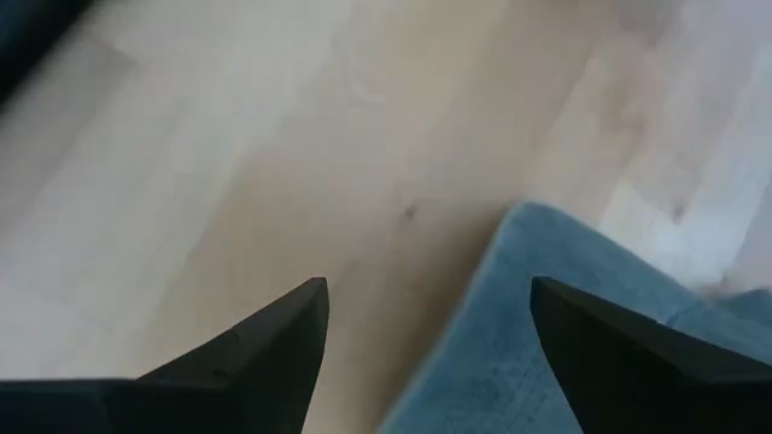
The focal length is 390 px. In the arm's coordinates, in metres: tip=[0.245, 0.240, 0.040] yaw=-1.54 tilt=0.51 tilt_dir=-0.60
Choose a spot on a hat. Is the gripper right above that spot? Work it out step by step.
Hat: pixel (495, 332)
Where the gripper would land: (380, 276)
Gap right in the picture ≈ 0.049 m
Gap up in the picture ≈ -0.025 m
Picture right, in the arm's axes = (cos(yaw), sin(yaw)) = (cos(-1.54), sin(-1.54)) = (0.031, -1.000)
Picture up, in the arm's axes = (-sin(yaw), cos(yaw)) = (1.000, 0.031)
Move = gap right × picture right + gap up × picture up = 0.049 × (0.031, -1.000) + (-0.025) × (1.000, 0.031) = (-0.023, -0.050) m
Target = tip + move = (0.245, 0.240) + (-0.023, -0.050) = (0.222, 0.190) m
Distance to move = √((-0.023)² + (-0.050)²) = 0.055 m
Lined up (within 0.02 m)? 0.055 ≥ 0.02, so no
